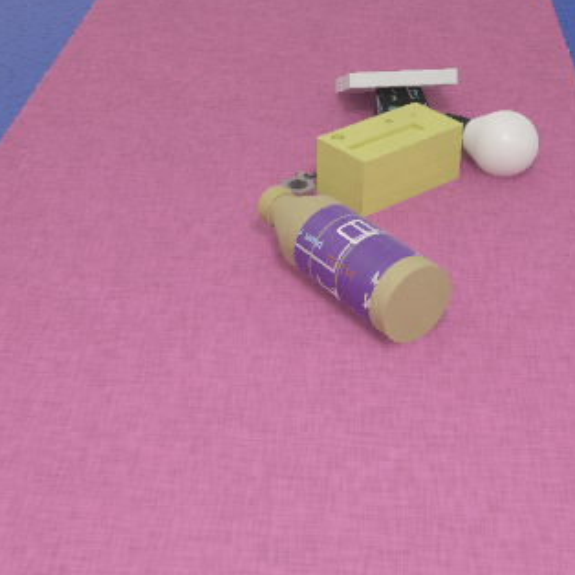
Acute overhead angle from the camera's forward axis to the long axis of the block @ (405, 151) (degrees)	52
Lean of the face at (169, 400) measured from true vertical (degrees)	90
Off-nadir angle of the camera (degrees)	57
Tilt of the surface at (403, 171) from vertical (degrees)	0
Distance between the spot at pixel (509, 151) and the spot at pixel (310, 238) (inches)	9.0
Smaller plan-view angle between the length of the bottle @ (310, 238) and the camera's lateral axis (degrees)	55
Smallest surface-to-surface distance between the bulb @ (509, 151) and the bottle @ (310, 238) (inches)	6.4
